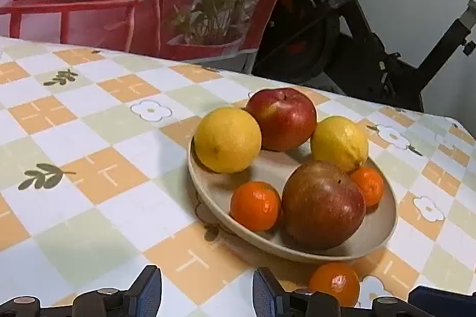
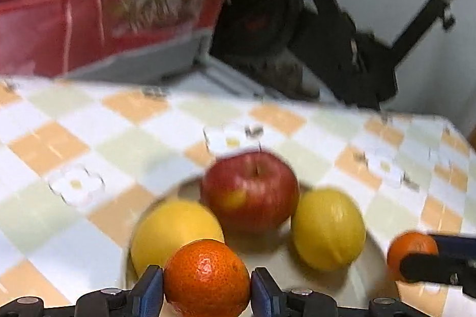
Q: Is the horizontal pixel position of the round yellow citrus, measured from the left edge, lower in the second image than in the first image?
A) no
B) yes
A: A
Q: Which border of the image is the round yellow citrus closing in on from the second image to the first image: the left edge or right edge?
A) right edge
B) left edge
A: B
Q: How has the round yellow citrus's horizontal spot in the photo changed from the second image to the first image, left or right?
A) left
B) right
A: A
